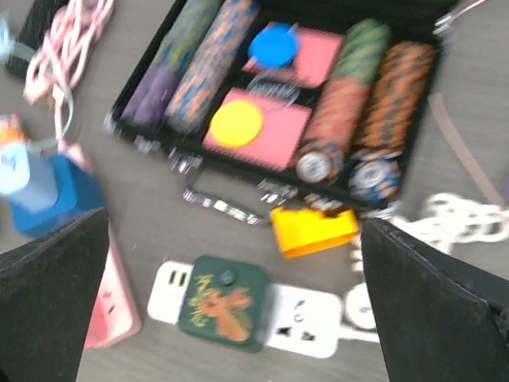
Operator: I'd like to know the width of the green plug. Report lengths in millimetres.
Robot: Around 56 mm.
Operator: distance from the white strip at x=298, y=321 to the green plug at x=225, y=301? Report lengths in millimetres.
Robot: Around 77 mm.
